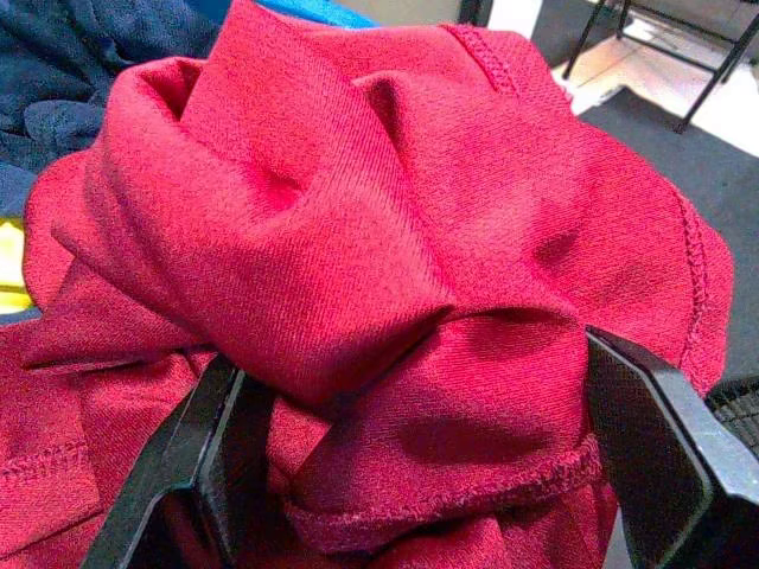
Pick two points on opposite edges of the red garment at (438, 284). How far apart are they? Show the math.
Real size ≈ 17.3 cm
Endpoints: (29, 284), (731, 284)
Apparent size = 731 - 29 = 702 px
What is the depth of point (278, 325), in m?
0.070
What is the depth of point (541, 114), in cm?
9.8
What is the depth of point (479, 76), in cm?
10.4
